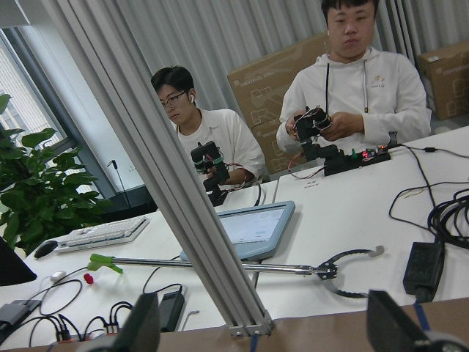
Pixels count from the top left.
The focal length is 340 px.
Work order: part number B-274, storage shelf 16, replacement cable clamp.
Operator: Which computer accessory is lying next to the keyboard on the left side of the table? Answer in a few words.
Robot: A dark computer mouse
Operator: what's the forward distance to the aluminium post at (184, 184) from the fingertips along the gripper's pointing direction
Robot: About 10.6 inches.
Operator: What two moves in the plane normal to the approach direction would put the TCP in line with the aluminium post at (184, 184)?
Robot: 3.0 inches to the left, 0.7 inches up.
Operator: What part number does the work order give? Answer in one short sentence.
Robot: The part number is B-274.
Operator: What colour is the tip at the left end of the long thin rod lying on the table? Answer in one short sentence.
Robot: The tip is green.
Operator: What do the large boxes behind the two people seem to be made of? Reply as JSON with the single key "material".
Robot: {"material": "cardboard"}
